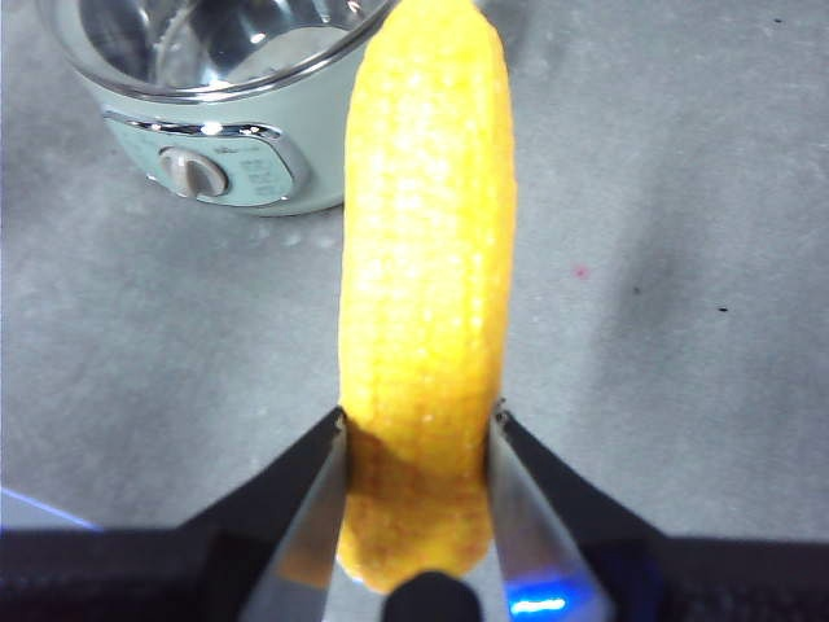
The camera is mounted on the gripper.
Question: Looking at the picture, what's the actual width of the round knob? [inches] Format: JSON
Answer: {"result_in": 1.4}

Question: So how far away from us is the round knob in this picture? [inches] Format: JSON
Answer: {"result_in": 13.3}

